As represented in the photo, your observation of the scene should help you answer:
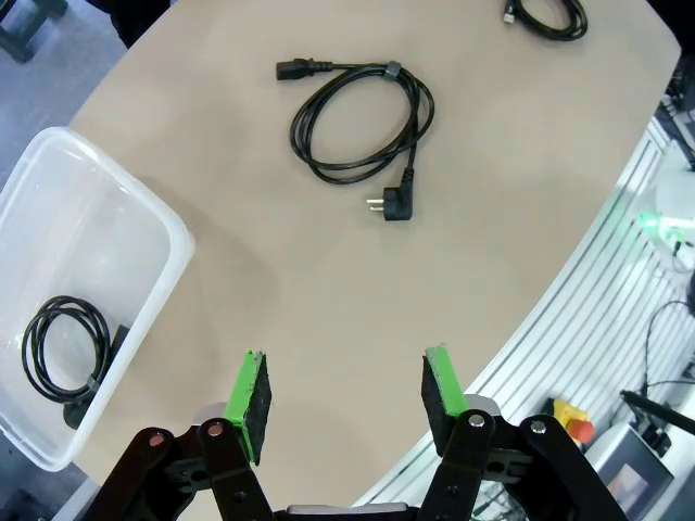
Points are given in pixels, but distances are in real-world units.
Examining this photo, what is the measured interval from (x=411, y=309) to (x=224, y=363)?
222 millimetres

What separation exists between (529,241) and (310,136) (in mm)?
289

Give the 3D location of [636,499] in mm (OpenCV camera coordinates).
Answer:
(667, 532, 608)

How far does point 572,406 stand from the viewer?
58.5 cm

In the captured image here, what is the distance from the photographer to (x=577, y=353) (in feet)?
2.053

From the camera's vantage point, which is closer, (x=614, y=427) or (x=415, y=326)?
(x=415, y=326)

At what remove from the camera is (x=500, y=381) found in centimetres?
61.5

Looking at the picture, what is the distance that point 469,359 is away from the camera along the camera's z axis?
45.1cm

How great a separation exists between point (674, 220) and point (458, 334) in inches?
21.48

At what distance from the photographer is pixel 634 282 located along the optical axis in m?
0.628

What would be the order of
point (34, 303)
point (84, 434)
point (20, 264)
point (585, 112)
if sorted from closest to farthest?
point (84, 434) < point (20, 264) < point (34, 303) < point (585, 112)

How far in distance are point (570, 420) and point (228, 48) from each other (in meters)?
0.761

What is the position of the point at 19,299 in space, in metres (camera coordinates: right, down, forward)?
(-0.415, 0.039, 0.375)

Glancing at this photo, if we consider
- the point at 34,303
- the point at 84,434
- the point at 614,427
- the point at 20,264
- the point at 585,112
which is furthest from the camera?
the point at 614,427

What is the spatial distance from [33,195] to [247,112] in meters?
0.258

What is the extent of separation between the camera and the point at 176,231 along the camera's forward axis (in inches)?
12.01

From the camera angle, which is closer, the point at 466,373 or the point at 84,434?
the point at 84,434

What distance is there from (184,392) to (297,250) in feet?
0.714

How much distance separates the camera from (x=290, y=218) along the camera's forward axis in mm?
423

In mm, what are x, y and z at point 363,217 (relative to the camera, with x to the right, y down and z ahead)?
(18, -55, 429)

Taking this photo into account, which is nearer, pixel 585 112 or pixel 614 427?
pixel 585 112

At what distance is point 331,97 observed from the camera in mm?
417

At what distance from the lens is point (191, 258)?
417 millimetres
